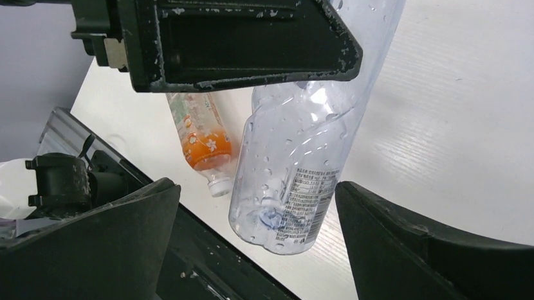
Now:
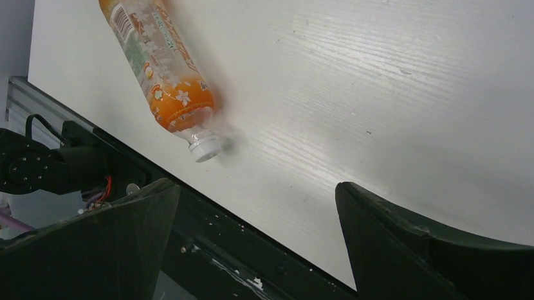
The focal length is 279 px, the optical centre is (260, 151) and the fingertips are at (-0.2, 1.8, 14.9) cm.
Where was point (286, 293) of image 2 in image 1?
out of view
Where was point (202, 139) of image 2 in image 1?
[219, 179]
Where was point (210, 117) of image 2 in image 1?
[227, 163]
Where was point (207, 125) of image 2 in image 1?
[223, 169]
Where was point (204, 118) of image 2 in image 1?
[223, 163]
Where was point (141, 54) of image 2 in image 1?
[184, 108]
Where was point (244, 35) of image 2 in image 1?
[262, 105]
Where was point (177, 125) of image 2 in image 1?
[202, 165]
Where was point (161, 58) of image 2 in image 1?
[198, 113]
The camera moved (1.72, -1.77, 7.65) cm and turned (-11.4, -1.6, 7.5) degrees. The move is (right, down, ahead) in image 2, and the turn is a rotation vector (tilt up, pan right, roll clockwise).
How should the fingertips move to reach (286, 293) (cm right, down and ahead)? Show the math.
In image 1: out of view, so can't triangulate
Estimated depth ≈ 30.1 cm
Right of the camera ≈ 2.9 cm
Down from the camera ≈ 15.5 cm
Offset = (right, down, depth) - fingertips = (2.9, 15.5, 30.1) - (-0.2, 1.8, 14.9) = (3.1, 13.7, 15.2) cm
If I closed now, would that point be between the fingertips? no
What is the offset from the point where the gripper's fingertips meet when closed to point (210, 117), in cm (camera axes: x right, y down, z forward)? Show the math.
In image 1: (227, 163)
Lens distortion: small
Corrected for the turn = (227, 163) rotated by (11.4, 1.6, -7.5) degrees = (233, 111)
Parallax in x = 233 - 210 = 23 px
Pixels from centre = 233 - 260 = -27 px
Depth = (focal length · move right - pixels from centre · move ahead) / parallax = (279 · 1.72 - (-27) · 7.65) / 23 = (479.88 - (-206.55)) / 23 = 686.43 / 23 = 29.8 cm
Right of the camera = (x - centre x) · depth / focal length = (210 - 260) · 29.8 / 279 = -5.3 cm
Down from the camera = (y - centre y) · depth / focal length = (117 - 151) · 29.8 / 279 = -3.6 cm
Offset = (right, down, depth) - fingertips = (-5.3, -3.6, 29.8) - (-0.2, 1.8, 14.9) = (-5.1, -5.4, 14.9) cm
If I closed now, would that point be between the fingertips? no
